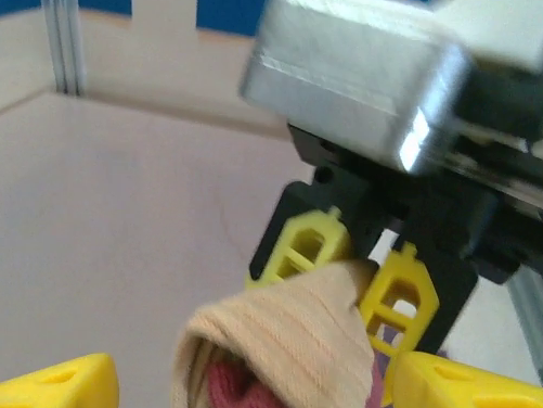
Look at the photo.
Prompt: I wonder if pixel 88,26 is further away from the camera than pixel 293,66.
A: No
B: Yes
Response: B

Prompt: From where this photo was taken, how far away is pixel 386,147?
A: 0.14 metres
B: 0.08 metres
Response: B

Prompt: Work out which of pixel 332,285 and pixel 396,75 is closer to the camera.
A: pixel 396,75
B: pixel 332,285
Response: A

